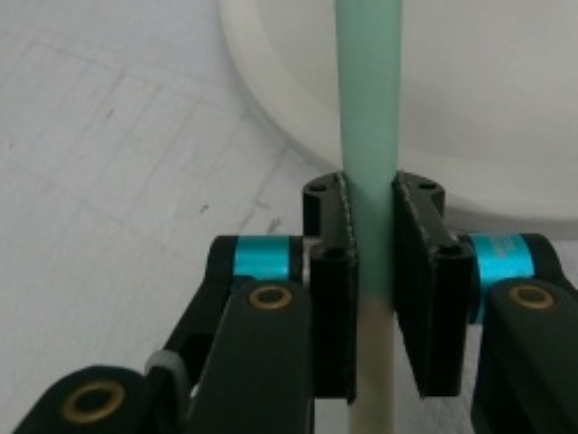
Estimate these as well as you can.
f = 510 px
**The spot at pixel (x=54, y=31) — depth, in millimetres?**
212 millimetres.

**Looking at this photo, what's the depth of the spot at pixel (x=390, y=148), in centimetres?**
9.5 centimetres.

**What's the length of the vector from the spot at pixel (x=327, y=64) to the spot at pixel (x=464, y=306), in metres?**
0.091 metres.

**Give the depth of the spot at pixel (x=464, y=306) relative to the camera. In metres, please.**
0.073 metres.

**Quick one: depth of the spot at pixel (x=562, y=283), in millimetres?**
73 millimetres.

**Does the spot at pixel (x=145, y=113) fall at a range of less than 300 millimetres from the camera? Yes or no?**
Yes.

